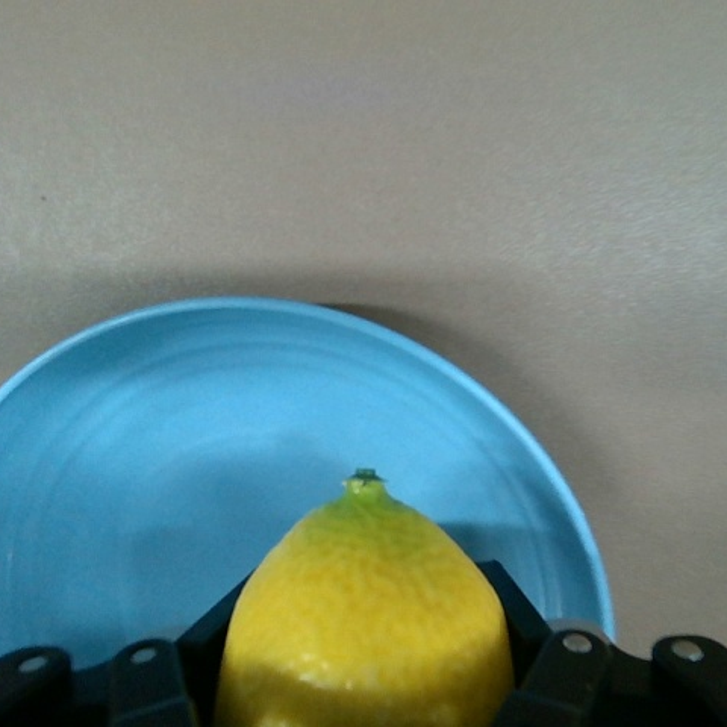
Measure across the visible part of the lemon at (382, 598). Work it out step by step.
Physical size ≈ 5.0 cm
Opposite edges: (240, 598), (497, 598)
Apparent size = 497 - 240 = 257 px
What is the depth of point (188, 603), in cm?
18.4
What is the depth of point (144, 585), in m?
0.183
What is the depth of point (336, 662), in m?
0.095
